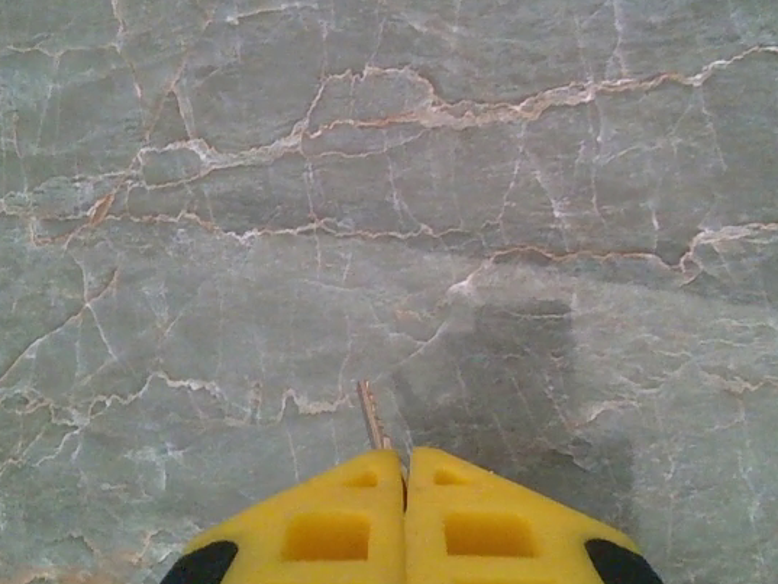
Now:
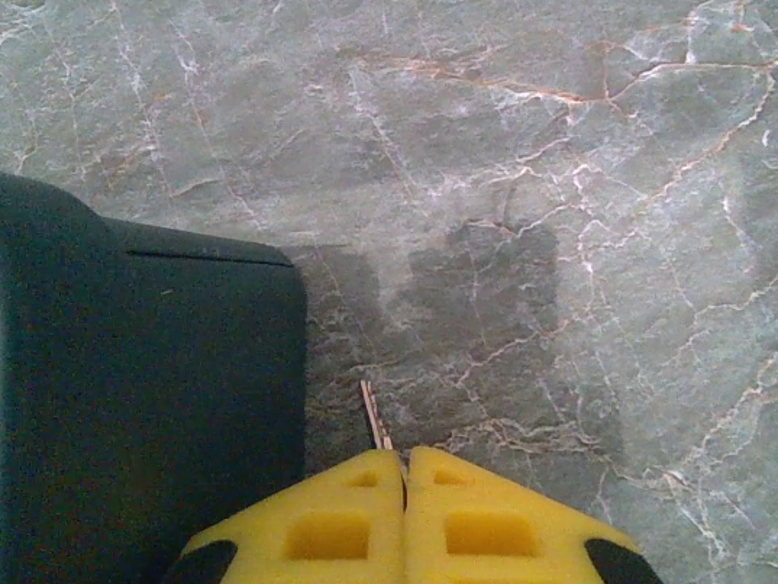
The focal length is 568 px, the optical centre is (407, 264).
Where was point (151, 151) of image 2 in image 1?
out of view
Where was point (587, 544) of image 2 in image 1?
on the gripper
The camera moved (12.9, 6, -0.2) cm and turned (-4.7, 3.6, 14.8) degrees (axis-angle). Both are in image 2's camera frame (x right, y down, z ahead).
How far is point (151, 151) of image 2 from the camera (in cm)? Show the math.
In image 1: out of view, so can't triangulate
Depth by eye ≈ 12.0 cm
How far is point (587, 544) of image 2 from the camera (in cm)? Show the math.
In image 1: it moves with the camera, so can't triangulate
Depth by eye ≈ 6.4 cm
